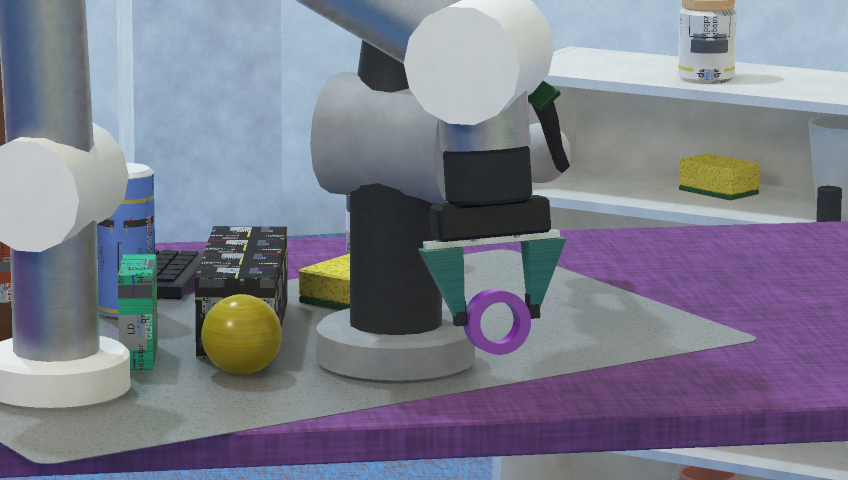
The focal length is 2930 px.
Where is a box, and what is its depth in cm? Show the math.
Pixel: (138, 309)
Edge pixels: (136, 254), (138, 369)
Apparent span = sqrt((138 - 136)^2 + (369 - 254)^2) = 115 px
Physical span ≈ 10.3 cm
Distance = focal length * physical span / apparent span = 2930 * 10.3 / 115 = 262.4 cm
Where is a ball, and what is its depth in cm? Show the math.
Pixel: (241, 334)
Edge pixels: (213, 306), (269, 362)
Apparent span = sqrt((269 - 213)^2 + (362 - 306)^2) = 79 px
Physical span ≈ 6.5 cm
Distance = focal length * physical span / apparent span = 2930 * 6.5 / 79 = 241.1 cm
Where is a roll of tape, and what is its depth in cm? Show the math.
Pixel: (518, 327)
Edge pixels: (467, 317), (530, 326)
Apparent span = sqrt((530 - 467)^2 + (326 - 317)^2) = 64 px
Physical span ≈ 5.0 cm
Distance = focal length * physical span / apparent span = 2930 * 5.0 / 64 = 228.9 cm
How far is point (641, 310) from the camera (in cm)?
265.6
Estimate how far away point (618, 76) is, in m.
3.60
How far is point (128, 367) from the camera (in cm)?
237.9
